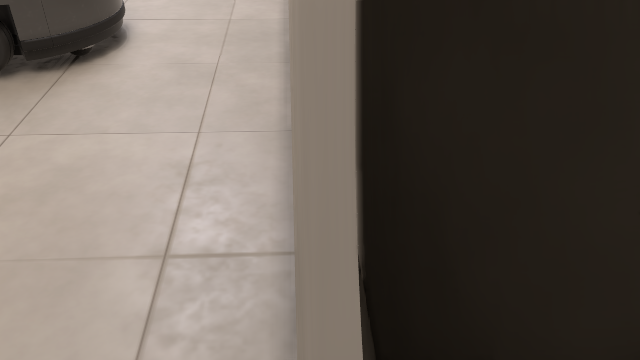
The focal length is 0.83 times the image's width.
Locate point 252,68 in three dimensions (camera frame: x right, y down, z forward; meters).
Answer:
(-0.184, -0.305, 1.464)

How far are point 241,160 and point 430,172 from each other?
2.344ft

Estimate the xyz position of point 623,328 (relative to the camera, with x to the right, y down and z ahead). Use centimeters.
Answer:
(9.5, 4.6, 16.7)

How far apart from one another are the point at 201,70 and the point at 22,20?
17.64 inches

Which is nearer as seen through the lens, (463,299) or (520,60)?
(520,60)

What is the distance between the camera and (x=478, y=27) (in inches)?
11.38

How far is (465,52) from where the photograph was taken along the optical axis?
0.311 meters

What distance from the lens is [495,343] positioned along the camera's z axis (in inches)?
10.79

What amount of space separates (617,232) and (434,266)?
22.5 cm

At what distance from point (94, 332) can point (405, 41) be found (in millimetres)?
546

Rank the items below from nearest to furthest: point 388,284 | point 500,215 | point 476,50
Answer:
point 500,215 → point 476,50 → point 388,284

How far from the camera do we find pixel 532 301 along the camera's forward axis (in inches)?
9.07

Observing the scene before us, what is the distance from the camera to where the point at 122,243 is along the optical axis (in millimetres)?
855

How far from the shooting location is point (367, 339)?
70.2 cm

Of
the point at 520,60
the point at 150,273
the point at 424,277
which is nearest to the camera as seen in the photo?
the point at 520,60

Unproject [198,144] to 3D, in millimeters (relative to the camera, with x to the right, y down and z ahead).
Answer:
(-254, -74, 1118)

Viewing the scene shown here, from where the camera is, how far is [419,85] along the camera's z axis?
0.423 m

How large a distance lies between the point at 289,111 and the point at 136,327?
667 millimetres

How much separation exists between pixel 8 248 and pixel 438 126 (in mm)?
754

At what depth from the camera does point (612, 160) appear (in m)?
0.171

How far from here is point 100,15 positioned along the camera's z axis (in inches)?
58.70

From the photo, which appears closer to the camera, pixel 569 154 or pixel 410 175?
pixel 569 154

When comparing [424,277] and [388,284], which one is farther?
[388,284]
